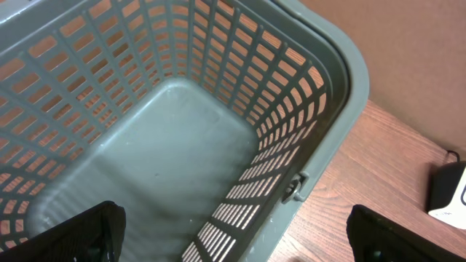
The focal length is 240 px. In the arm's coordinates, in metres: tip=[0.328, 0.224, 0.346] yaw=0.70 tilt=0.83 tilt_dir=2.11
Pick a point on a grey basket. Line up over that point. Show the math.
Grey basket: pixel (199, 94)
Going straight down, the gripper lands at: (198, 219)
Error right in the picture ≈ -0.012 m
Error up in the picture ≈ 0.235 m
Picture right, in the arm's axes = (cos(yaw), sin(yaw)) = (cos(0.70), sin(0.70)) = (0.765, 0.644)
Picture up, in the arm's axes = (-sin(yaw), cos(yaw)) = (-0.644, 0.765)
Move = error right × picture right + error up × picture up = -0.012 × (0.765, 0.644) + 0.235 × (-0.644, 0.765) = (-0.161, 0.172) m
New position = tip + move = (0.328, 0.224) + (-0.161, 0.172) = (0.167, 0.396) m
Distance to move = √((-0.161)² + 0.172²) = 0.236 m
Lined up to begin with (within 0.02 m)? 0.236 ≥ 0.02, so no
